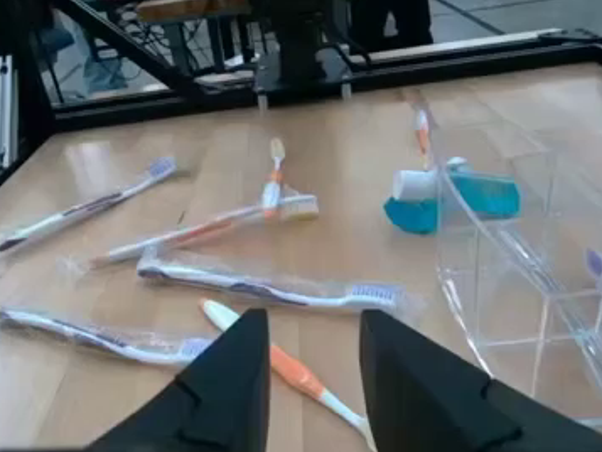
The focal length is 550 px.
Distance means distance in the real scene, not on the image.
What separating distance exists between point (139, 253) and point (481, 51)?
0.549m

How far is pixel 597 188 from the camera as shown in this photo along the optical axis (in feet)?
1.409

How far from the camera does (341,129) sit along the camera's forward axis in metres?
0.606

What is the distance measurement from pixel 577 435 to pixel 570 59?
748mm

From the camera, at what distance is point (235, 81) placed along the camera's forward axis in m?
0.757

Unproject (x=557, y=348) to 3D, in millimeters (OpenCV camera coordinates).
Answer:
(134, 64, 292)

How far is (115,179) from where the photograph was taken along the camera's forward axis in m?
0.561

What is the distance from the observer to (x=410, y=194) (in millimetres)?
396

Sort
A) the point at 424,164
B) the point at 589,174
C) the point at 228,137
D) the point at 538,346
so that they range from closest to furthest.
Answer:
the point at 538,346 < the point at 589,174 < the point at 424,164 < the point at 228,137

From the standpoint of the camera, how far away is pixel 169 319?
34.7 cm

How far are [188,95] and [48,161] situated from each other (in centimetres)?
19.5

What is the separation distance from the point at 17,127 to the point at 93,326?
0.439m

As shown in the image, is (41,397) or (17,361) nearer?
(41,397)

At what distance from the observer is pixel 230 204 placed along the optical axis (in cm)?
47.9

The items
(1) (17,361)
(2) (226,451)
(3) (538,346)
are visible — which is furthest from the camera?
(1) (17,361)

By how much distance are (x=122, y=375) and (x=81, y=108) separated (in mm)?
552

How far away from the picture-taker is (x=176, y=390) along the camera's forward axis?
0.228 ft

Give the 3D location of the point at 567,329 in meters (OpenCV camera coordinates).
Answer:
(0.144, 0.056, 0.303)

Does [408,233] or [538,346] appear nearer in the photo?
[538,346]

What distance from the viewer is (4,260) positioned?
17.40 inches

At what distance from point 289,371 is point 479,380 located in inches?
8.90

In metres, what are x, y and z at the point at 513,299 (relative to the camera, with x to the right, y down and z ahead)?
(0.126, 0.044, 0.331)

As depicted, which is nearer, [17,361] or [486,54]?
[17,361]
